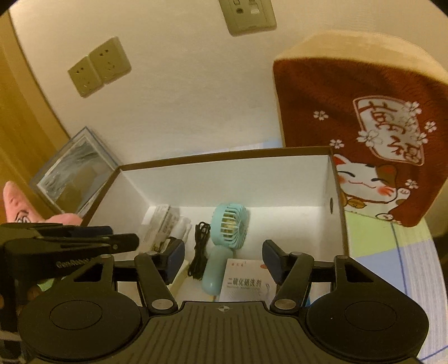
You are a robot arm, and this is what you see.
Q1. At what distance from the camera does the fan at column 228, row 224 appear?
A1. 10.6 in

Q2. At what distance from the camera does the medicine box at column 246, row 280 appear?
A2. 8.9 in

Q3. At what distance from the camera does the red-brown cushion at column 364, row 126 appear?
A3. 7.1 in

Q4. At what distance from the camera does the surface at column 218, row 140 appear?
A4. 18.4 in

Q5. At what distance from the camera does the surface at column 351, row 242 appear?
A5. 9.9 in

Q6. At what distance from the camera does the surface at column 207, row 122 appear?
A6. 17.2 in

